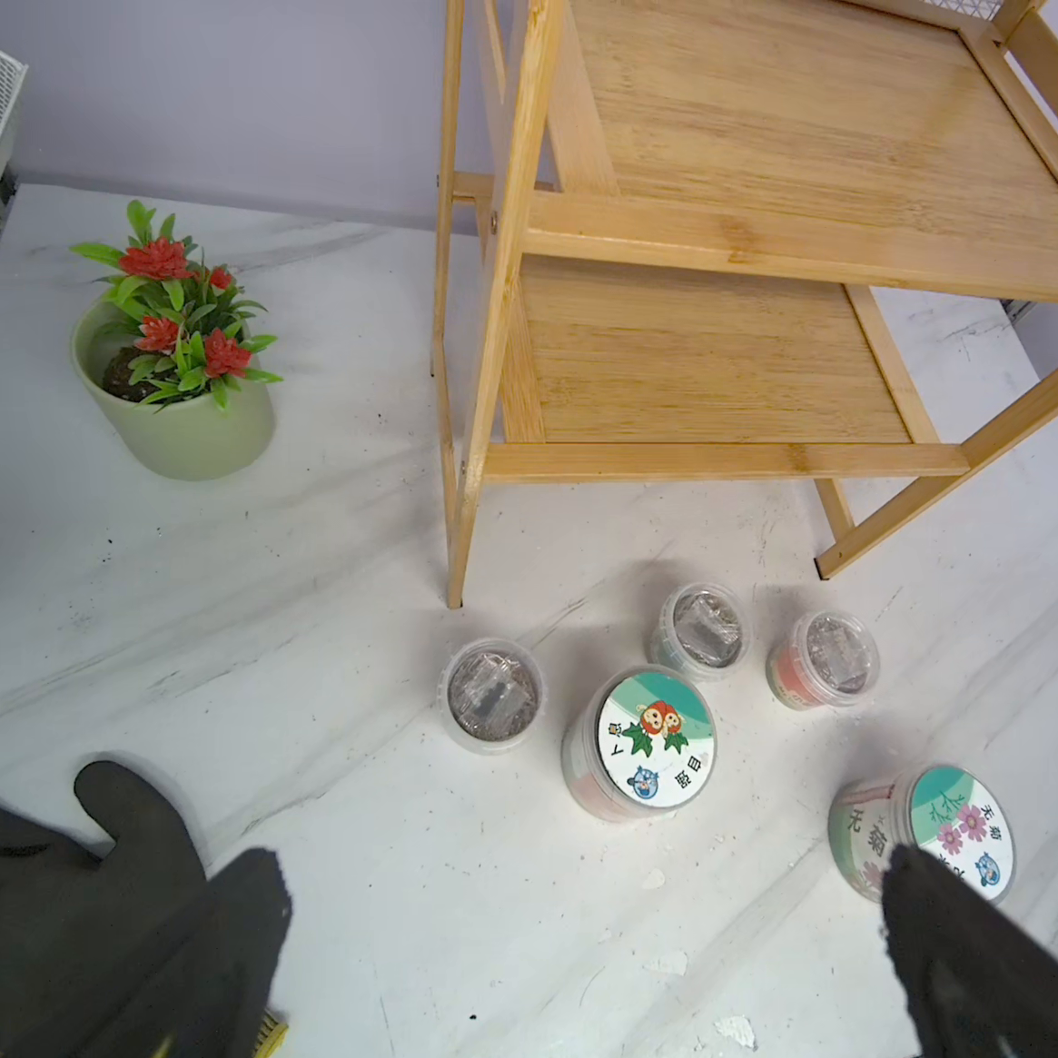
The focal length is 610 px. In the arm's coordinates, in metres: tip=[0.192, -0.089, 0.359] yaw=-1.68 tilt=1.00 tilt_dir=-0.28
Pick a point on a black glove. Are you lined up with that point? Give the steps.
Black glove: pixel (10, 896)
Going straight down, the gripper lands at: (453, 899)
Gap right in the image ≈ -0.228 m
Gap up in the image ≈ 0.002 m
Image right, in the arm's axes = (cos(yaw), sin(yaw)) = (cos(-1.68), sin(-1.68)) = (-0.109, -0.994)
Image up, in the arm's axes = (-sin(yaw), cos(yaw)) = (0.994, -0.109)
Move = gap right × image right + gap up × image up = -0.228 × (-0.109, -0.994) + 0.002 × (0.994, -0.109) = (0.027, 0.226) m
Target = tip + move = (0.192, -0.089) + (0.027, 0.226) = (0.219, 0.137) m
Length of the move = √(0.027² + 0.226²) = 0.228 m
Lined up (within 0.02 m)? 0.228 ≥ 0.02, so no
